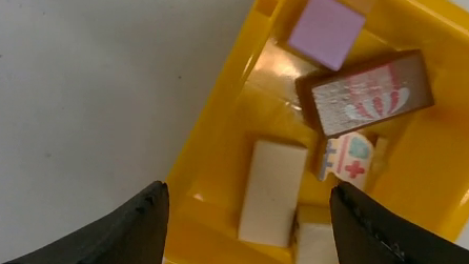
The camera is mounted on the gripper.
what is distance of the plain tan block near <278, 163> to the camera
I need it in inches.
8.9in.

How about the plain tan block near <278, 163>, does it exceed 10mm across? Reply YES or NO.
YES.

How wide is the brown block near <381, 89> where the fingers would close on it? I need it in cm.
3.1cm.

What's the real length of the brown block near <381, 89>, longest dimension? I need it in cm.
6.3cm.

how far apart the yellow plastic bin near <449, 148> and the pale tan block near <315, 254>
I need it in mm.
86mm.

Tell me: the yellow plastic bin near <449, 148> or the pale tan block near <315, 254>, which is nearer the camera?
The yellow plastic bin.

